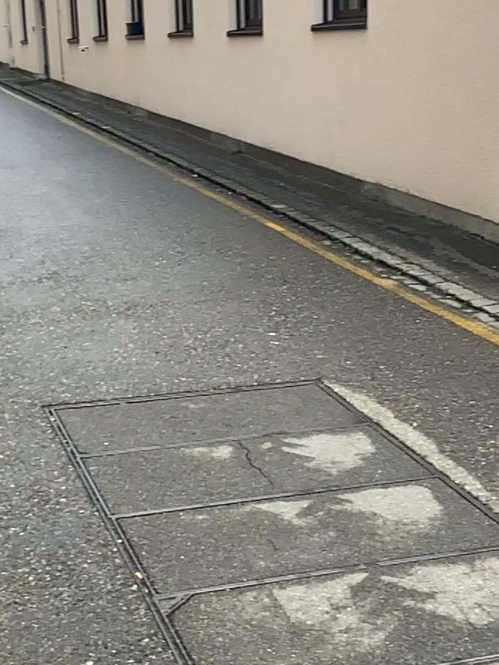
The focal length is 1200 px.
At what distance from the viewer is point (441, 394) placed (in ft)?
16.2

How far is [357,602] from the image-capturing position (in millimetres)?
3232

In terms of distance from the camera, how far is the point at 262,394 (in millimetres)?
4903

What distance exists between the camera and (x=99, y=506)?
3.83m

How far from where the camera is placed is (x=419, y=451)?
4.32 m

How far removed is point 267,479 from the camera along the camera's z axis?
4.07 metres

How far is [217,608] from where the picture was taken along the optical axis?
319 cm

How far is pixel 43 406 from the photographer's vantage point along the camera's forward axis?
4751mm

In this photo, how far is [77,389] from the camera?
16.2ft
